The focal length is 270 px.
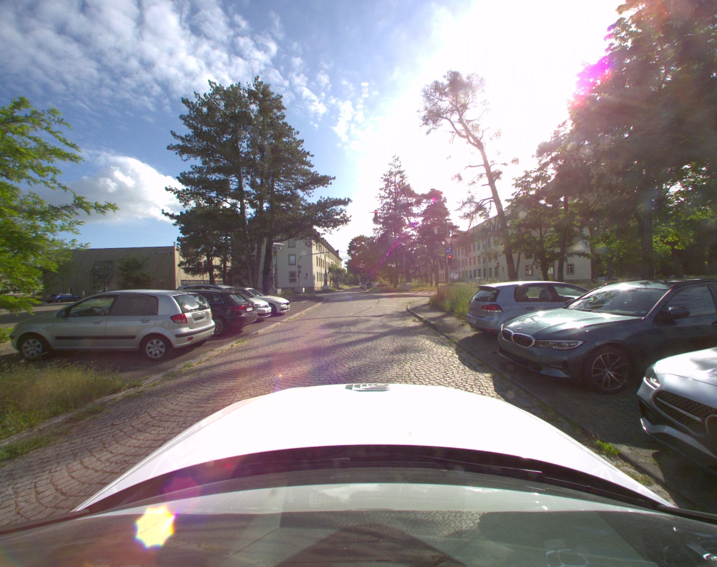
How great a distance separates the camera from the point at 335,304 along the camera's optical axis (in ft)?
64.7

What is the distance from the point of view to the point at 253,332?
9.17 metres

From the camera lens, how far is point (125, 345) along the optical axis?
229 inches

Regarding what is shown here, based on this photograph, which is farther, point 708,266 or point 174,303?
point 708,266

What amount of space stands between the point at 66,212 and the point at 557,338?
11797 millimetres

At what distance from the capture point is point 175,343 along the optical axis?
226 inches

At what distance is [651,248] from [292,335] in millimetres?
23665

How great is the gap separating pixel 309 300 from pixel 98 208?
17384mm

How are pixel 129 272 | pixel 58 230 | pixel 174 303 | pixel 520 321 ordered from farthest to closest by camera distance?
pixel 129 272, pixel 58 230, pixel 174 303, pixel 520 321

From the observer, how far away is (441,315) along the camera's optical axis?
11103mm

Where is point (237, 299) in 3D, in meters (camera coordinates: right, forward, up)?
(-4.16, 8.86, -0.57)

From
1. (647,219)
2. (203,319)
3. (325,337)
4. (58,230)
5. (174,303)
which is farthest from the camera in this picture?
(647,219)

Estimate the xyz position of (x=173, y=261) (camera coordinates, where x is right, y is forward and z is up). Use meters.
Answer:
(-39.02, 55.20, 4.11)

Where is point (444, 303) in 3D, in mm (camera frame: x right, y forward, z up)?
(3911, 13008, -1015)

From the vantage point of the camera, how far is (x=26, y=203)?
8.12m

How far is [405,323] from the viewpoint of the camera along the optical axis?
32.6ft

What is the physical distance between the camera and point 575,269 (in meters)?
54.3

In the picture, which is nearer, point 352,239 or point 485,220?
point 485,220

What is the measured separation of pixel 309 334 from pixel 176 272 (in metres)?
60.4

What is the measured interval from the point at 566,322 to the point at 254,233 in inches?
860

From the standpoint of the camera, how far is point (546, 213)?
1077 inches

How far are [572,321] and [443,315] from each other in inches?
282

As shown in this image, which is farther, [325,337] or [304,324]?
[304,324]
